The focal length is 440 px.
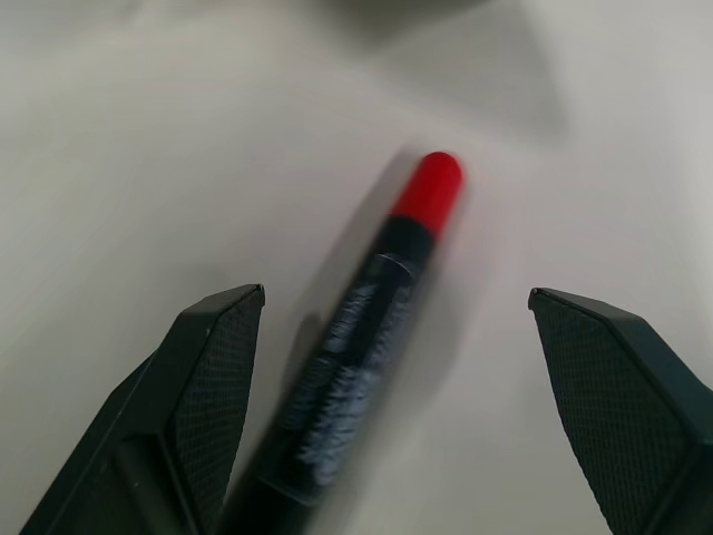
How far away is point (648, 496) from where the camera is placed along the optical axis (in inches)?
2.49

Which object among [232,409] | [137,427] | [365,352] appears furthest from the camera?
[365,352]

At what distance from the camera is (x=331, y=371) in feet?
0.35

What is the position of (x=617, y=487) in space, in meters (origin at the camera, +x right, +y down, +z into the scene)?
(0.043, 0.035, 0.069)

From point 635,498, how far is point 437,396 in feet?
0.18

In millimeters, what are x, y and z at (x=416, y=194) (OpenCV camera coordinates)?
(20, -22, 132)

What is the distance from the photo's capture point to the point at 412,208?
0.13 metres

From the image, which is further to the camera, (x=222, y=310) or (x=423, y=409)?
(x=423, y=409)

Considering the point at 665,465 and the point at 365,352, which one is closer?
the point at 665,465

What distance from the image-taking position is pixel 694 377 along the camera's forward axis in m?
0.06

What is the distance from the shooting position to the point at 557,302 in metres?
0.09

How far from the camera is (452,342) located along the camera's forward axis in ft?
0.41

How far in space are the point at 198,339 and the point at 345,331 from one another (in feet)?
0.16

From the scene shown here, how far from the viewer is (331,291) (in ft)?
0.43

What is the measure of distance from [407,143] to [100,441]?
0.430ft

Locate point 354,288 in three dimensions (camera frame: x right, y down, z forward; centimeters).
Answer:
(0.1, 0.6, 11.8)

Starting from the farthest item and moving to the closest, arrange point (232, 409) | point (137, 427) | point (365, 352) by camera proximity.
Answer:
point (365, 352), point (232, 409), point (137, 427)

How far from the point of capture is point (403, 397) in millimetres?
117

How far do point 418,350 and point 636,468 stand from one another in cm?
6.3

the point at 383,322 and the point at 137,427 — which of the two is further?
the point at 383,322

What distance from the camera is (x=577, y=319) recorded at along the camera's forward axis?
0.265ft

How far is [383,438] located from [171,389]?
0.219 feet

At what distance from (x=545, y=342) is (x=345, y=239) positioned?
0.07 m
